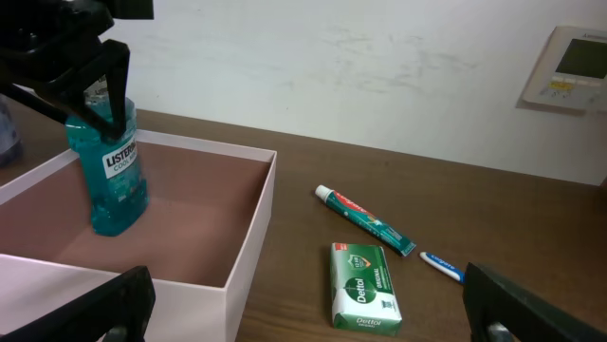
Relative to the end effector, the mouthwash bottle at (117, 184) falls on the left.
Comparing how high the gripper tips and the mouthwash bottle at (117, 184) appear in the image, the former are lower.
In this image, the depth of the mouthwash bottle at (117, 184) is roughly 12 in.
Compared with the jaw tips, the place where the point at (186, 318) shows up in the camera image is lower.
